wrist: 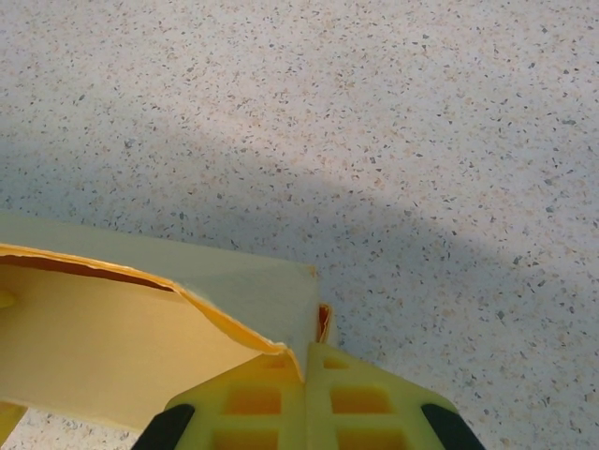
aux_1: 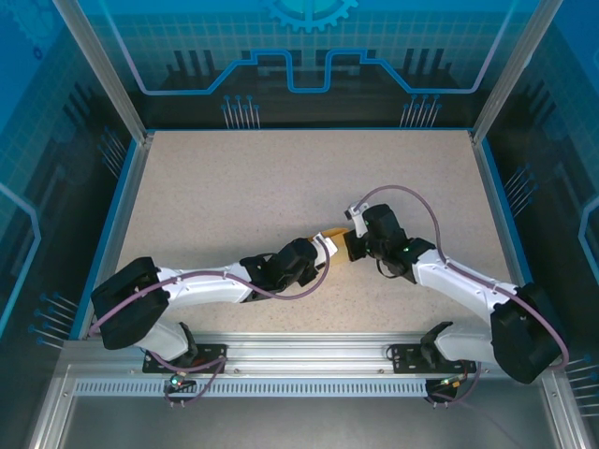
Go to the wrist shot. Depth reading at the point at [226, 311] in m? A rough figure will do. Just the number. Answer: 0.07
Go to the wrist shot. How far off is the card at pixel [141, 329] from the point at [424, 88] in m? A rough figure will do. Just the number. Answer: 0.22
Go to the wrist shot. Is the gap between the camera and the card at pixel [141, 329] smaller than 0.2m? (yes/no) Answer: Yes
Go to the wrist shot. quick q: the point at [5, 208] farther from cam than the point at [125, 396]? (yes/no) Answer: Yes
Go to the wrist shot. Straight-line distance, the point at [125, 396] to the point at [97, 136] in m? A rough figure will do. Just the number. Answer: 0.22
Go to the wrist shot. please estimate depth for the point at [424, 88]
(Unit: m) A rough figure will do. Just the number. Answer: 0.24
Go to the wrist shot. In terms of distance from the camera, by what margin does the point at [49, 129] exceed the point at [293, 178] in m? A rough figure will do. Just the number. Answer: 0.04
